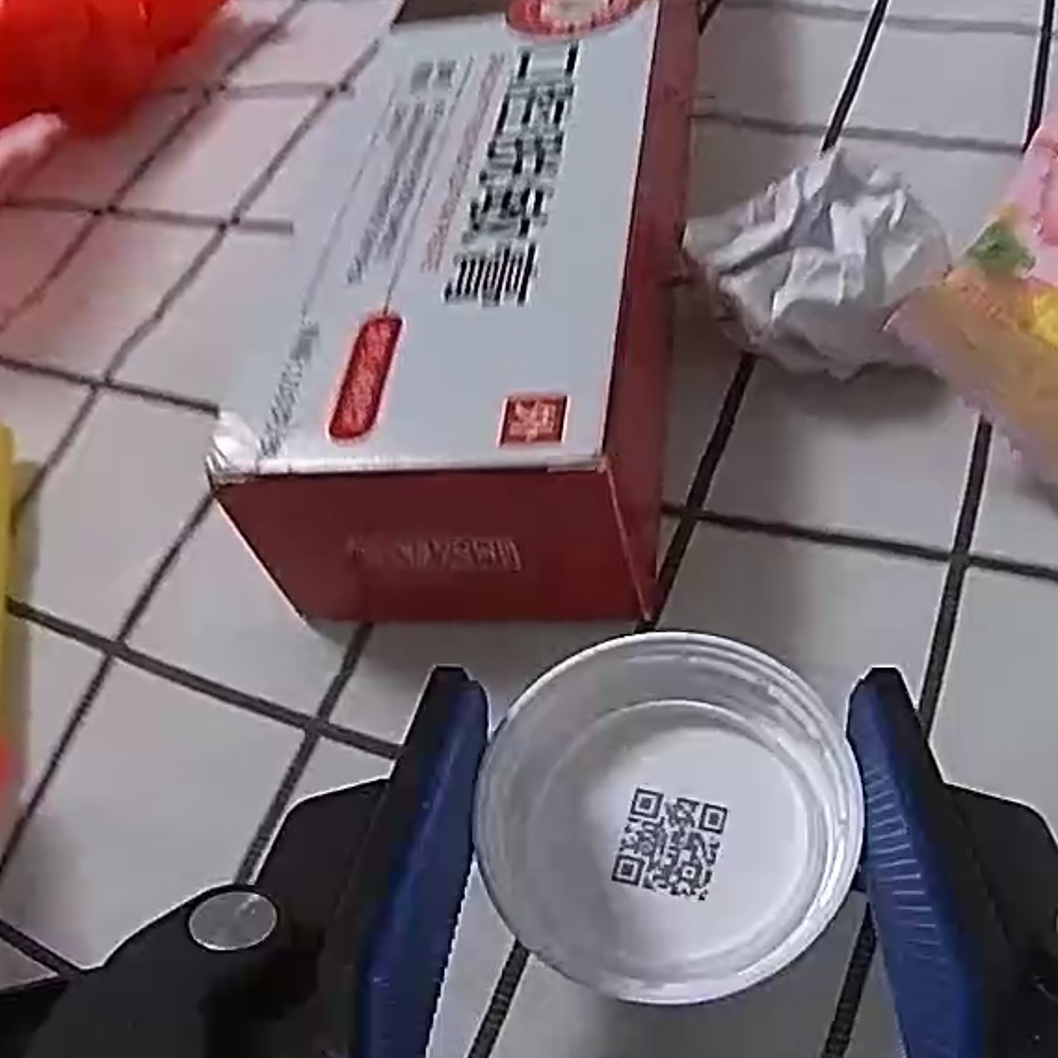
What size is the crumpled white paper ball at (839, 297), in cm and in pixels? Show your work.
Actual size ≈ 3.2 cm
Edge pixels: (776, 181), (877, 365)
Apparent size = sqrt((877 - 776)^2 + (365 - 181)^2) = 210 px
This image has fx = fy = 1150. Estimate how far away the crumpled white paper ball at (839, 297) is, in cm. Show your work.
Depth = focal length * actual size / apparent size = 1150 * 3.2 / 210 = 17.5 cm
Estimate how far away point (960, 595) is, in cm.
14.9
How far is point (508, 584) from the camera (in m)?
0.15
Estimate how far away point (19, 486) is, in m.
0.18
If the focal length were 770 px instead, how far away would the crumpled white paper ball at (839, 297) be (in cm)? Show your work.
Depth = focal length * actual size / apparent size = 770 * 3.2 / 210 = 11.7 cm
